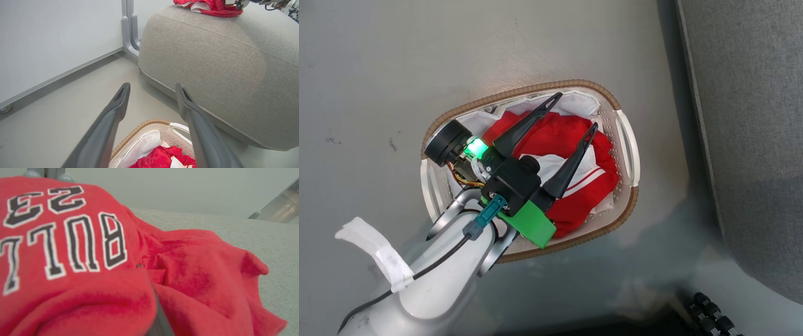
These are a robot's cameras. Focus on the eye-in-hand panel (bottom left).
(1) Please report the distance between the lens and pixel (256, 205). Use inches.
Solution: Around 35.2 in
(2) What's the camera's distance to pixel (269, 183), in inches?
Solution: Around 31.3 in
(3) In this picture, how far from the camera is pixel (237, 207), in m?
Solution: Around 0.835 m
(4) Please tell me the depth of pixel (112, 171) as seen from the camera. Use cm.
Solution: Around 44.7 cm
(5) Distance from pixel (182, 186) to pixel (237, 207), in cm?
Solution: Around 37.4 cm
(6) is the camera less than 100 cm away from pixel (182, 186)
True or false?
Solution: True
